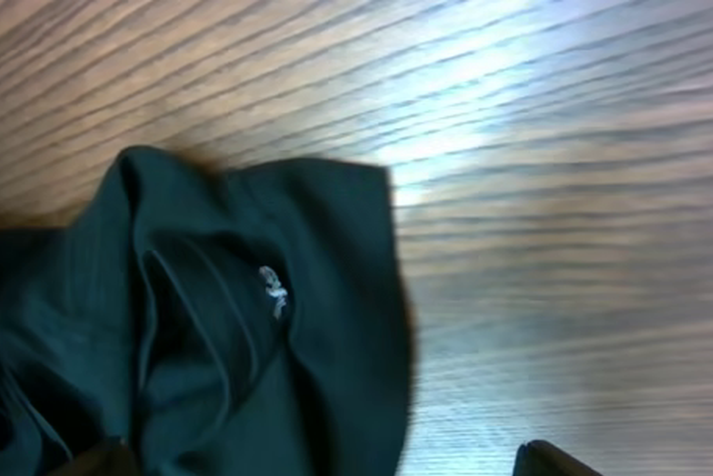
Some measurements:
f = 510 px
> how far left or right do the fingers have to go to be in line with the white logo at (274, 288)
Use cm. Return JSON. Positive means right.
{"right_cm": -2.0}
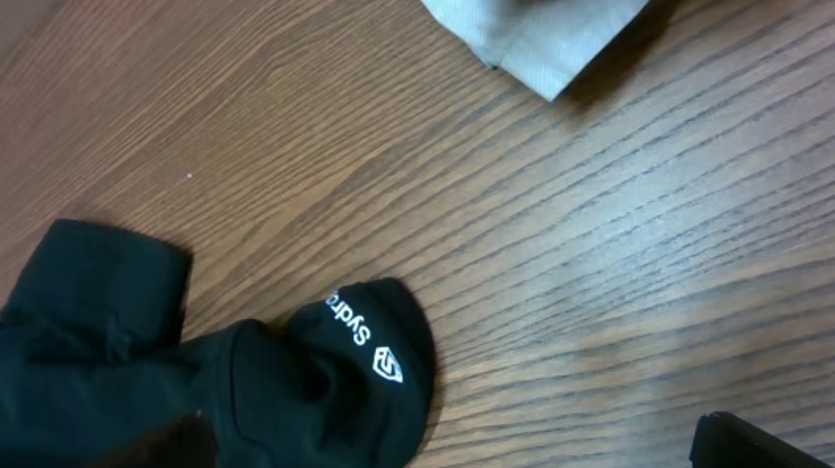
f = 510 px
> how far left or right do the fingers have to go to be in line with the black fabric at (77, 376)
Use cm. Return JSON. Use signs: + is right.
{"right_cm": -23.5}
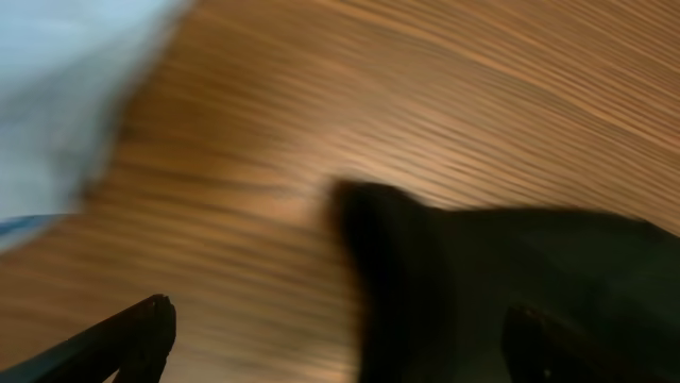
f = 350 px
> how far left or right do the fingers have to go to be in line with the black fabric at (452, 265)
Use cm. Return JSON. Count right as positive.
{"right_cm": 5.6}
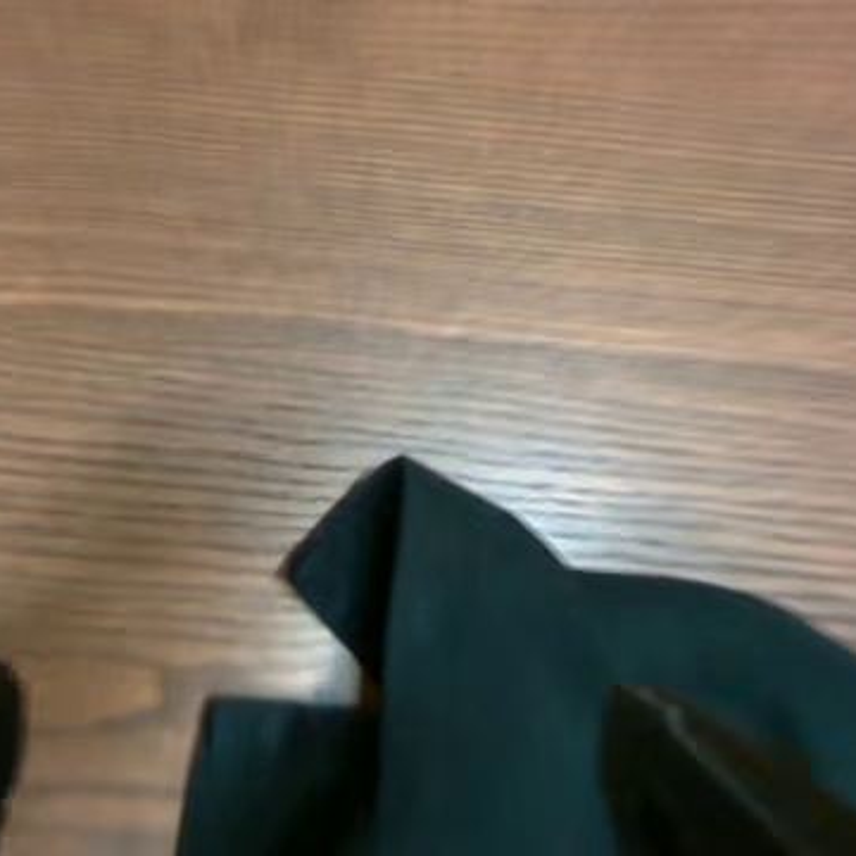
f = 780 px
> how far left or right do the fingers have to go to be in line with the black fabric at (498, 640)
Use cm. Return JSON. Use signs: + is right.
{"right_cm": 4.0}
